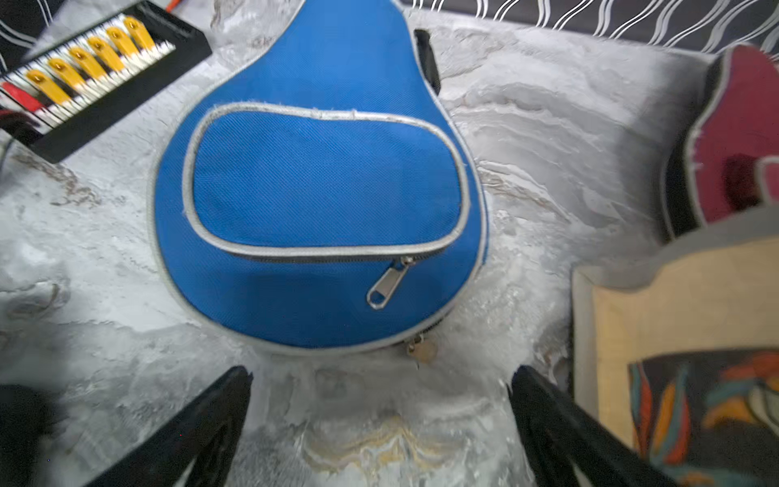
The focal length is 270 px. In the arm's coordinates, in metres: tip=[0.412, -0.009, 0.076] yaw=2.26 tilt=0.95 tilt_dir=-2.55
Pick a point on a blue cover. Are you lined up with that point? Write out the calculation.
Blue cover: pixel (320, 189)
Spot straight below the gripper: (369, 385)
Error right in the image: about -0.031 m
Error up in the image: about 0.085 m
Image right, in the arm's axes = (cos(yaw), sin(yaw)) = (cos(2.26), sin(2.26)) = (-0.636, 0.772)
Image up, in the arm's axes = (-sin(yaw), cos(yaw)) = (-0.772, -0.636)
Move = error right * image right + error up * image up = -0.031 * (-0.636, 0.772) + 0.085 * (-0.772, -0.636) = (-0.046, -0.078) m
New position = tip + move = (0.412, -0.009) + (-0.046, -0.078) = (0.366, -0.087) m
Distance to move = sqrt((-0.046)^2 + (-0.078)^2) = 0.091 m
Lined up (within 0.02 m)? 0.091 >= 0.02, so no
